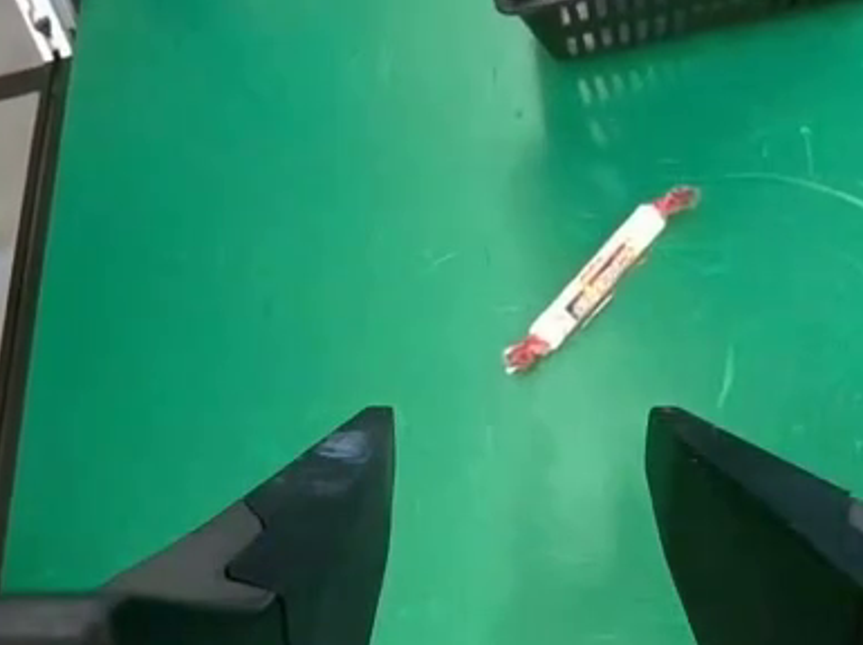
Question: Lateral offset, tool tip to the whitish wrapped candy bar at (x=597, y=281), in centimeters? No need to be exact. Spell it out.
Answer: Right: four centimetres.

